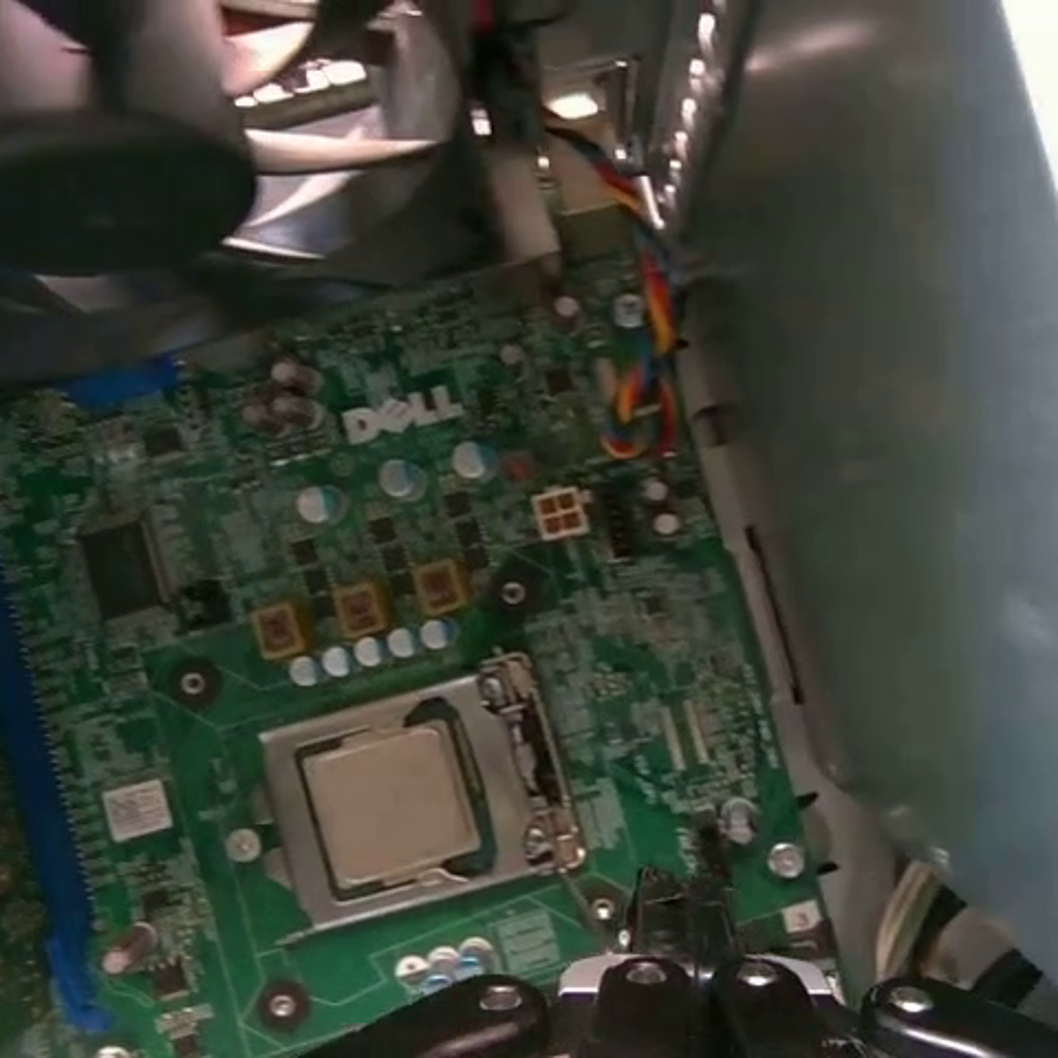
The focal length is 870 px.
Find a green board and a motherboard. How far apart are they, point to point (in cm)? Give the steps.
Green board: pixel (155, 523), depth ≈ 19.8 cm
Motherboard: pixel (331, 682), depth ≈ 19.9 cm
Gap across the image ≈ 5.4 cm
Depth gap = 19.9 - 19.8 = 0.1 cm
Straight-line distance = √(gap across the image² + depth gap²) = √(5.4² + 0.1²) = 5.4 cm
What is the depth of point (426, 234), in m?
0.139
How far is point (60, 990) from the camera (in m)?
0.179
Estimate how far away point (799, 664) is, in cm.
20.9
